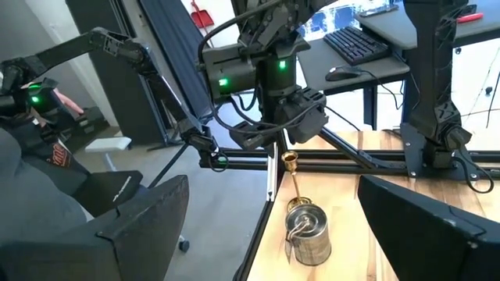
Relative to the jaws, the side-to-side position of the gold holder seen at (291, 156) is 2.5 inches to the right.
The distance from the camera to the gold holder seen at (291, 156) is 20.5 inches.
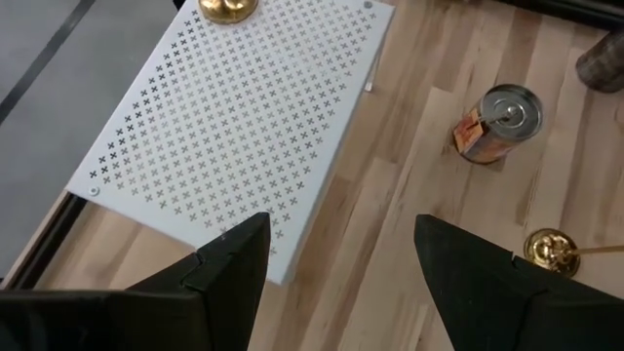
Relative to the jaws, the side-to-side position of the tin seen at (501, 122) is 8.6 inches to the right.
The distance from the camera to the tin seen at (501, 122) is 15.1 inches.
